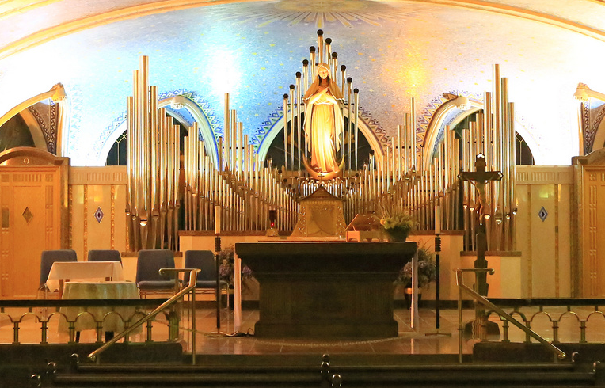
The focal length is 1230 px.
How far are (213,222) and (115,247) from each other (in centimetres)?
258

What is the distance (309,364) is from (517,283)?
6.44m

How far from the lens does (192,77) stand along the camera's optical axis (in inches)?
686

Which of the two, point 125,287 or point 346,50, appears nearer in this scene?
point 125,287

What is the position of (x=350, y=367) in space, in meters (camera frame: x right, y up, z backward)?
(0.27, -0.96, -6.83)

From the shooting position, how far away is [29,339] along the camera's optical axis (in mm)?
10881

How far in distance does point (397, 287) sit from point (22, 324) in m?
4.62

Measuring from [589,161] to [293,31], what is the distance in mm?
4449

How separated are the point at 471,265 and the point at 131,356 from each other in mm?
6825

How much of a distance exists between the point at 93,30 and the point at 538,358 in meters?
8.72

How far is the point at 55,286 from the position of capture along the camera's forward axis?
11.9 meters

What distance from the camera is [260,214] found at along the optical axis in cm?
1469

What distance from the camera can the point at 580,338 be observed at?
9.34 meters

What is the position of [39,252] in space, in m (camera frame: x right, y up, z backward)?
(-3.54, -0.80, -16.63)

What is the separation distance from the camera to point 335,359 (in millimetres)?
8467

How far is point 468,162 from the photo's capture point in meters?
14.6

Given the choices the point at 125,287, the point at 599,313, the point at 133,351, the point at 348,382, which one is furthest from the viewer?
the point at 599,313

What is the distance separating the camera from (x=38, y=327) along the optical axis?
476 inches

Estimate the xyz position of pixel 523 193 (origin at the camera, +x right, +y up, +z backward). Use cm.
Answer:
(309, 1, -1704)

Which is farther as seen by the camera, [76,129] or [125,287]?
[76,129]

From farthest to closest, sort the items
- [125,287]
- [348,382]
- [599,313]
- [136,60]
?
[136,60] → [599,313] → [125,287] → [348,382]

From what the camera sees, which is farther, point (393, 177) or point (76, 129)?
point (76, 129)

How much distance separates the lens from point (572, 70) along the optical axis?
54.6ft
